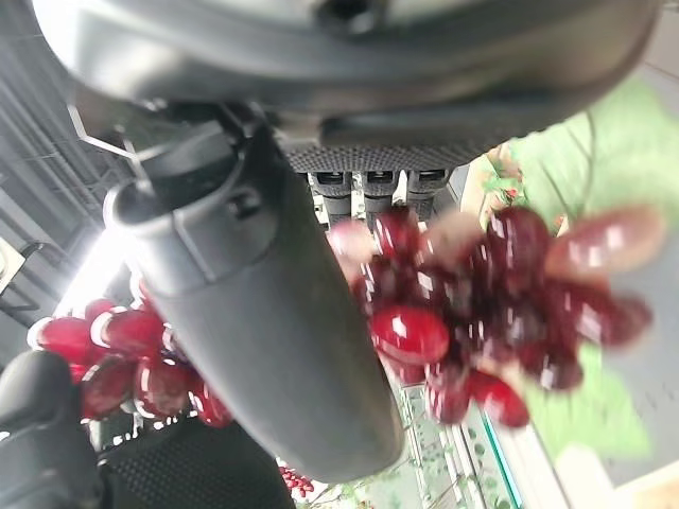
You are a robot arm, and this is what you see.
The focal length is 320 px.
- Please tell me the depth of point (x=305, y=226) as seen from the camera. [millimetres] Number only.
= 62
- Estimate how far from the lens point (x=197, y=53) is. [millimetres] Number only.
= 39
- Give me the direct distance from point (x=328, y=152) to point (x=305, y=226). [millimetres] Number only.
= 18
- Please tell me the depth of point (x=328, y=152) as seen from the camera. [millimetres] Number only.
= 67
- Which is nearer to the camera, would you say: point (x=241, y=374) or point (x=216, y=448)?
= point (x=241, y=374)
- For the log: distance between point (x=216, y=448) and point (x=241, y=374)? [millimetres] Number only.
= 114
